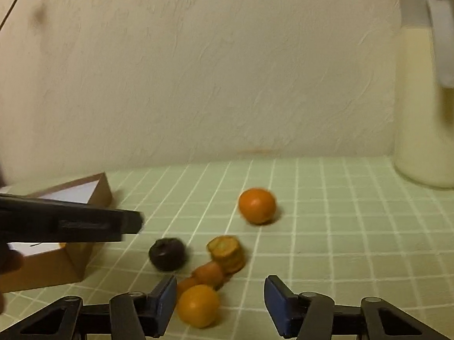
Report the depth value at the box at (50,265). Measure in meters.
0.274 meters
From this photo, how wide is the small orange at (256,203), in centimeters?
4.2 centimeters
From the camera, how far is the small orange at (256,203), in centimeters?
31.3 centimeters
